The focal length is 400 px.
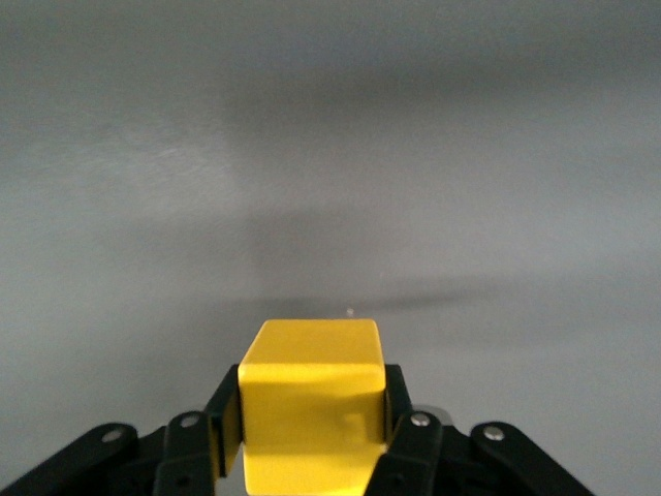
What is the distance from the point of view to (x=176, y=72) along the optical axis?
241 mm

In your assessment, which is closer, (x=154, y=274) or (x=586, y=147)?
(x=586, y=147)

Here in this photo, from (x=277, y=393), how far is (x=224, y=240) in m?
0.158

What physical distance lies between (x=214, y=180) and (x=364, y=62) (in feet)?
0.384

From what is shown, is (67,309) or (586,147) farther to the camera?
(67,309)

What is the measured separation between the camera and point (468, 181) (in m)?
0.248

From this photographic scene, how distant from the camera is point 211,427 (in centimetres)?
11.8

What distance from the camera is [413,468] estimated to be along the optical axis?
0.088 meters

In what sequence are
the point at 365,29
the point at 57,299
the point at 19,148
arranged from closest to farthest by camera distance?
the point at 365,29 < the point at 19,148 < the point at 57,299

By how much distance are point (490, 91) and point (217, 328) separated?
0.766 ft

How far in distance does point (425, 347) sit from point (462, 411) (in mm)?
59

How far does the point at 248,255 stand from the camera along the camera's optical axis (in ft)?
0.874

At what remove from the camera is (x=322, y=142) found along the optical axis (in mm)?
247

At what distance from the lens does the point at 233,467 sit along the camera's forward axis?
0.310 m

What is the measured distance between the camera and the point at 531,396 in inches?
11.11

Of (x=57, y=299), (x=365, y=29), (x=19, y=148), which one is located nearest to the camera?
(x=365, y=29)

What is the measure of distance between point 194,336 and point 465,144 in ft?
0.729

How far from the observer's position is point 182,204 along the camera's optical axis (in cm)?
26.0

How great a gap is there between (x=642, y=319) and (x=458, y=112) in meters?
0.187

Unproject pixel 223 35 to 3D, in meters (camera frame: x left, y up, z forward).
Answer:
(0.065, 0.127, 0.235)

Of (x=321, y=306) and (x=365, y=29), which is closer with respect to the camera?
(x=365, y=29)

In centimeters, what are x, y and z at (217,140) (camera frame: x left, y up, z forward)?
(7.2, 6.9, 24.9)

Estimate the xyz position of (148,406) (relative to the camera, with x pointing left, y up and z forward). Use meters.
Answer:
(0.140, -0.119, 0.299)
